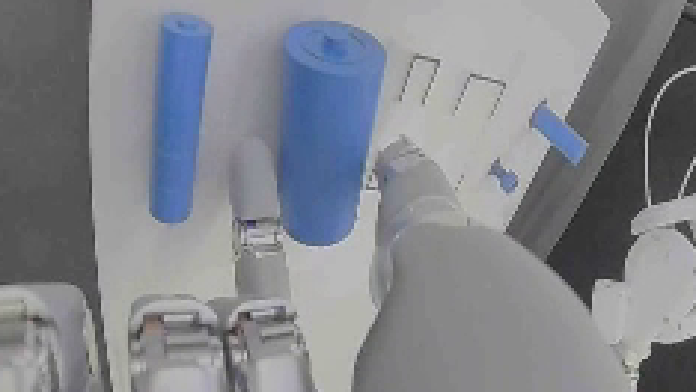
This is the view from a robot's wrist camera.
1. How far off is the blue cylinder at (331,75) from whoever took this picture? [millimeters]
Roughly 111 mm.
2. 41 mm wide hole, the blue cylinder at (331,75) pass or not
(yes/no)
Yes
